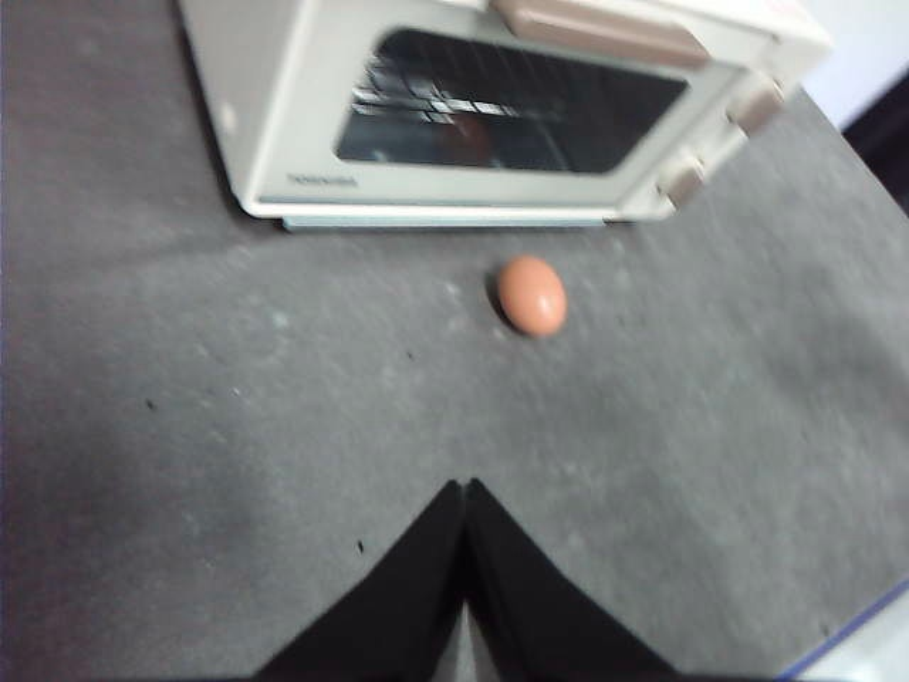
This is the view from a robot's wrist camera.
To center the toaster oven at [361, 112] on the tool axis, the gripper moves five centimetres left and six centimetres up.
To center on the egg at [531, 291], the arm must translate right.
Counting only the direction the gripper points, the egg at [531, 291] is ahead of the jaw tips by thirty-two centimetres.
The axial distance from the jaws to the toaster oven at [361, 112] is twenty-five centimetres.
